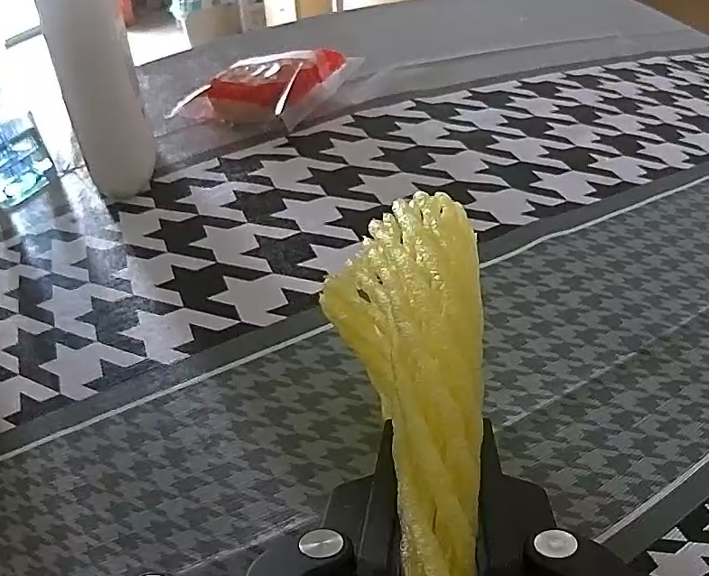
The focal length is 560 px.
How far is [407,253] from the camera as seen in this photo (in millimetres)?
119

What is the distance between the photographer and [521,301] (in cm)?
18.9

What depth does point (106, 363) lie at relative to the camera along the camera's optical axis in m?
0.183

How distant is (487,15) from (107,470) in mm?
402

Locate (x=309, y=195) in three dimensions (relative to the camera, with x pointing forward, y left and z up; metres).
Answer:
(0.239, 0.020, 0.040)

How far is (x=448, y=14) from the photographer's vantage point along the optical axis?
0.395 m

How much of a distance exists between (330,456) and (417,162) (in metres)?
0.147

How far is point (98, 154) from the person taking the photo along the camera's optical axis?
23.1 cm

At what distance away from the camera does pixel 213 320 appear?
0.193 metres

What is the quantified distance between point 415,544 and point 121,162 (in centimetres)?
21.8

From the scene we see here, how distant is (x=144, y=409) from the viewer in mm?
169

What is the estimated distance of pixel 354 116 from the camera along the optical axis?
283mm

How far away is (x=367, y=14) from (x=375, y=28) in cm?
3.5

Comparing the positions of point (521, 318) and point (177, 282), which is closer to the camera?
point (521, 318)

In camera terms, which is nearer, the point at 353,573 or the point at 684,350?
the point at 353,573

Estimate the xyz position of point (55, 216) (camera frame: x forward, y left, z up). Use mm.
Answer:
(248, 151, 35)

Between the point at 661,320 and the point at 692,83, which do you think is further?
the point at 692,83

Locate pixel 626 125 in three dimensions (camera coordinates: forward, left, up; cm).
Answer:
(27.1, -14.7, 9.1)

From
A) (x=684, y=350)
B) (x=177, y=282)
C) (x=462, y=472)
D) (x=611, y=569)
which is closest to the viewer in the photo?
(x=611, y=569)

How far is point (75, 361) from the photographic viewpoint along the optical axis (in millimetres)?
185

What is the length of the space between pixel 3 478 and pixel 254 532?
0.093 meters

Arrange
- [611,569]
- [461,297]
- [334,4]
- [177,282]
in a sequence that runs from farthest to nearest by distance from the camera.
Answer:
[334,4]
[177,282]
[461,297]
[611,569]

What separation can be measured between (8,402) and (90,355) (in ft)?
0.126
